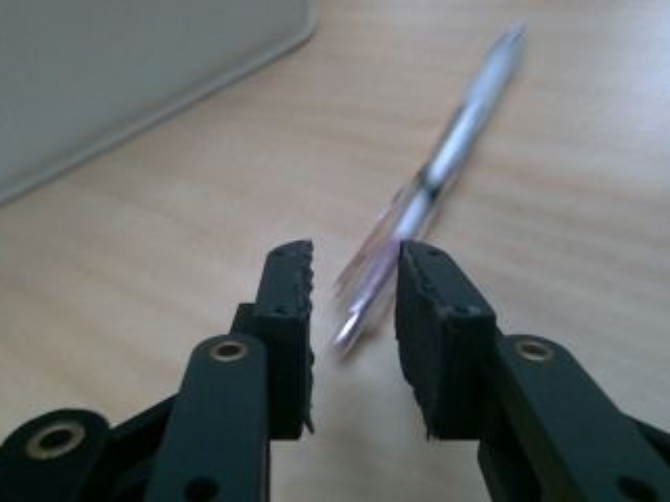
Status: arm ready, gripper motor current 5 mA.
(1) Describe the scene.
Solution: Two black gripper jaws reach in from the bottom of the picture over a pale wooden surface. A shiny, blurry silver pen lies diagonally just beyond them. Part of a grey object with a rounded corner shows at the upper left.
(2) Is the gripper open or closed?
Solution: The gripper is open, with a clear gap between its jaws.
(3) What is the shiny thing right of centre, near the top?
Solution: A silver pen
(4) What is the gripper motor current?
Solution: The gripper motor current is 5 mA.
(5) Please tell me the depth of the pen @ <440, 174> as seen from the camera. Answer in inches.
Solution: 6.1
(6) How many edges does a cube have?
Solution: A cube has 12 edges.
